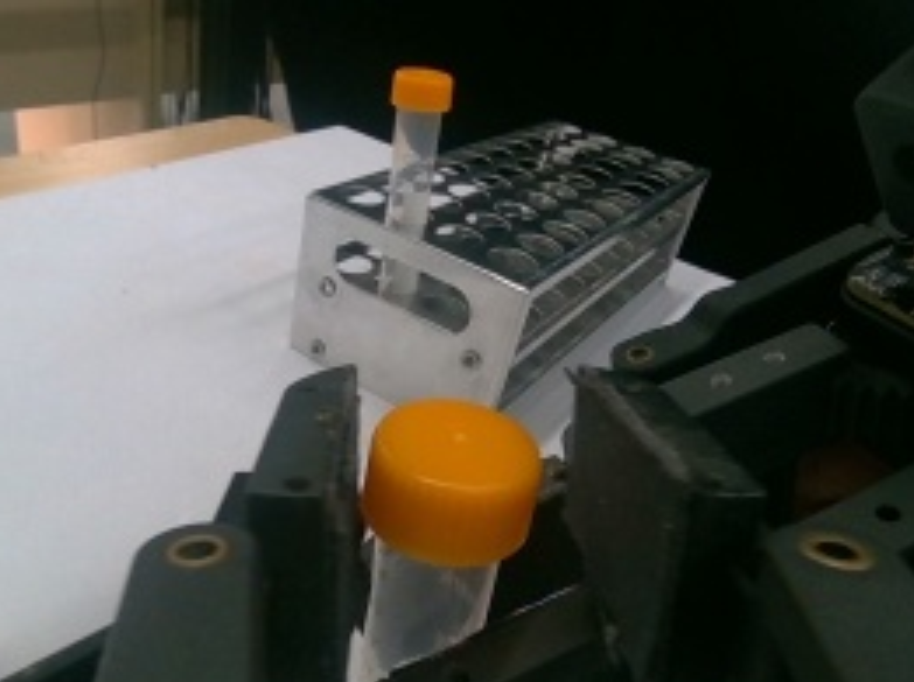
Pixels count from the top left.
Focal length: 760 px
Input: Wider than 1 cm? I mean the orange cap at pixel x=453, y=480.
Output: yes
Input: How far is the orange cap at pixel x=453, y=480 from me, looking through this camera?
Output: around 8.9 cm
